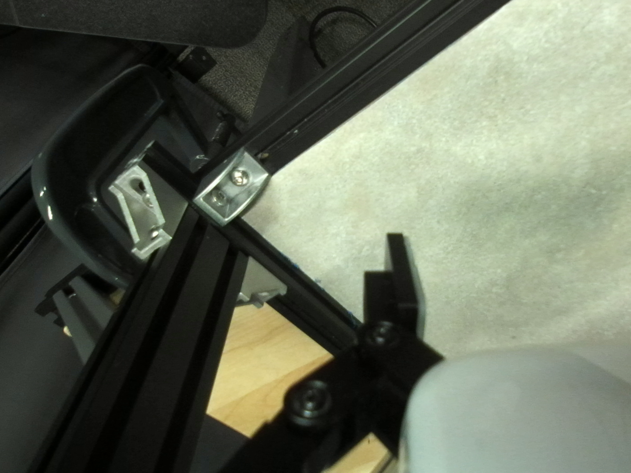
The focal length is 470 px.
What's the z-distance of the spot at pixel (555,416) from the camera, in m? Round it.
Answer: The spot at pixel (555,416) has a depth from the camera of 0.07 meters.
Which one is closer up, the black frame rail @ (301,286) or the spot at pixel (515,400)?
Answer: The black frame rail @ (301,286) and the spot at pixel (515,400) differ in depth, and the closer of them is the spot at pixel (515,400).
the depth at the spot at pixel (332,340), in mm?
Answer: The depth of the spot at pixel (332,340) is 278 millimeters.
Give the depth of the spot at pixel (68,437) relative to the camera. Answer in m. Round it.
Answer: The spot at pixel (68,437) sits 0.13 meters from the camera.
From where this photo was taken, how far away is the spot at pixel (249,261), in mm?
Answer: The spot at pixel (249,261) is at a depth of 238 millimeters.
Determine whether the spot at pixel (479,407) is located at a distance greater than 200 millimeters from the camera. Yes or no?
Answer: No.
